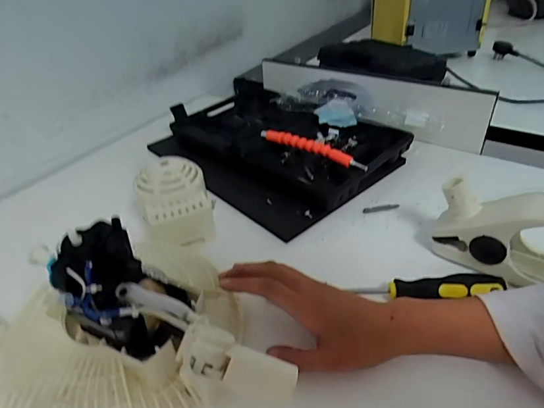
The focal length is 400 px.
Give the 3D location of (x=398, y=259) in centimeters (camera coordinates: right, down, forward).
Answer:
(14.5, 6.4, 46.1)

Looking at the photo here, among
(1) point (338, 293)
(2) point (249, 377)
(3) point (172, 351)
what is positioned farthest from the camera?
(1) point (338, 293)

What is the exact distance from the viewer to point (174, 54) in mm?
794

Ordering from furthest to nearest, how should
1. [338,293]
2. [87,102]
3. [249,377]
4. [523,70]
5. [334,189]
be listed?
[523,70], [87,102], [334,189], [338,293], [249,377]

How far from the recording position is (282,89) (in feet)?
2.46

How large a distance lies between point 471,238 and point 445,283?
0.195ft

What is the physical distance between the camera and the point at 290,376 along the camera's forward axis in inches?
11.11

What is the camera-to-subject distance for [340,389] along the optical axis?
0.31 meters

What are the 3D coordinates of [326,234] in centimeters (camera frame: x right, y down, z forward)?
(6.5, 3.6, 47.3)

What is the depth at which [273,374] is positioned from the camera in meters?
0.28

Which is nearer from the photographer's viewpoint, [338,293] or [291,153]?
[338,293]

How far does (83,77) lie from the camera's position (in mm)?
642

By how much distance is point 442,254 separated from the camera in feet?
1.44

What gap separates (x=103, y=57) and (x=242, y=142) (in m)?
0.28

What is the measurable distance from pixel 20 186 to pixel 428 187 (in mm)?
597

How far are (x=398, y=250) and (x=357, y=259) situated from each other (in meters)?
0.05

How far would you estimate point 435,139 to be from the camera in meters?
0.63

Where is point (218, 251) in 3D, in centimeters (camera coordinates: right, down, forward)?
(-6.5, 5.9, 49.4)

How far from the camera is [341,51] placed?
789 mm

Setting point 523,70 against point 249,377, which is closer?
point 249,377

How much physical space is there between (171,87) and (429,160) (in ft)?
1.70

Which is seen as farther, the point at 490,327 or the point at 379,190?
the point at 379,190

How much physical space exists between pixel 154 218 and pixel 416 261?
30.0cm
